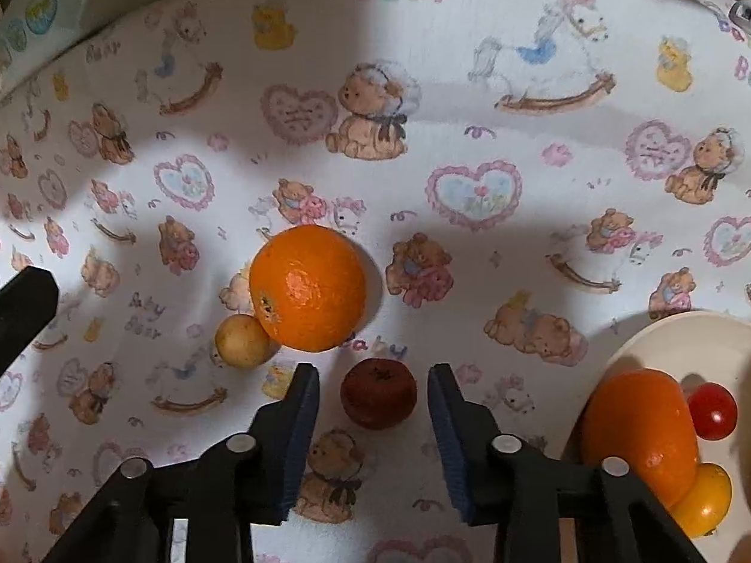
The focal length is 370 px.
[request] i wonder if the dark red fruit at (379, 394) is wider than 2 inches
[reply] nope
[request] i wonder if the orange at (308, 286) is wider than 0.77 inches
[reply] yep
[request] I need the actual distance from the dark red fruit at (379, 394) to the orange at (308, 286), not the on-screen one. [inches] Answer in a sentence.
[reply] The Euclidean distance from the dark red fruit at (379, 394) to the orange at (308, 286) measures 1.8 inches.
